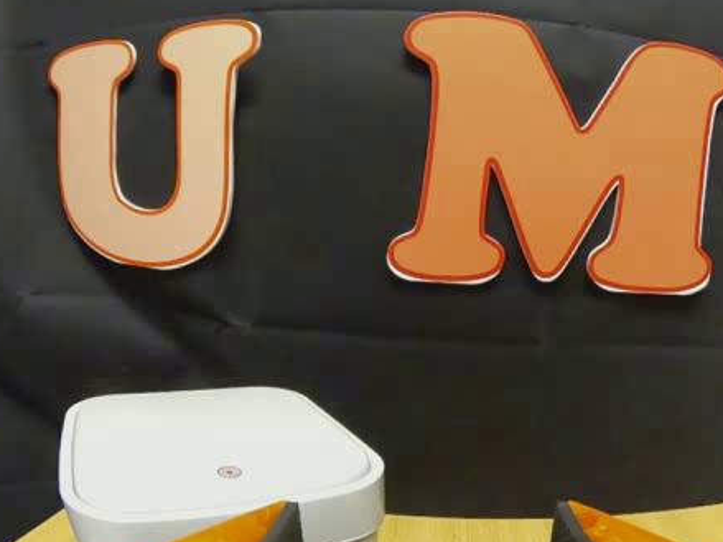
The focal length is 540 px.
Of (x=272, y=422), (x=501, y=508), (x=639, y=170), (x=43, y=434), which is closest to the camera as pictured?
(x=272, y=422)

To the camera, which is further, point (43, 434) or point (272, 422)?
point (43, 434)

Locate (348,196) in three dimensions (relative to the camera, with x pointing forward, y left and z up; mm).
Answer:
(553, 15, 89)

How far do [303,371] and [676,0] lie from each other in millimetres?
651

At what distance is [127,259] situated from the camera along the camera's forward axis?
60.9 cm

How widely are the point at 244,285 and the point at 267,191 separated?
122 mm

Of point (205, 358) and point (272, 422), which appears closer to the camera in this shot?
point (272, 422)

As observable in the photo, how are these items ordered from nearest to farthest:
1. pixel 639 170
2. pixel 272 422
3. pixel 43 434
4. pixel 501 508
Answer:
pixel 272 422 → pixel 639 170 → pixel 501 508 → pixel 43 434

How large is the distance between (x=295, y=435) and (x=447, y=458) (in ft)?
0.902

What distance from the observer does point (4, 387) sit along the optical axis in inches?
25.95

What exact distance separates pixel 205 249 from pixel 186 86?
0.712 feet

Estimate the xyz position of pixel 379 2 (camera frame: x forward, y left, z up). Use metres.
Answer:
(0.511, -0.012, 0.334)

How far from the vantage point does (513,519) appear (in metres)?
0.634

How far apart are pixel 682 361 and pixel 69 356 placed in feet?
2.588

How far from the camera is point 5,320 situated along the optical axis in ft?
2.080

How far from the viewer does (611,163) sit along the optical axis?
49.0cm

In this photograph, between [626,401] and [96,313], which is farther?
[96,313]

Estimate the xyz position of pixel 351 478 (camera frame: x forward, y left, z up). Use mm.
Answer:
(324, 10, -155)

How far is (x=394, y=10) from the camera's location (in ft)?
1.671

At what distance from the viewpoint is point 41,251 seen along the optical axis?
63.1 centimetres

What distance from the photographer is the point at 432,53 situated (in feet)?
1.659

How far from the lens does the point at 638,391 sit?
21.04 inches

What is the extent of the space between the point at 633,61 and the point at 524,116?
14.4cm
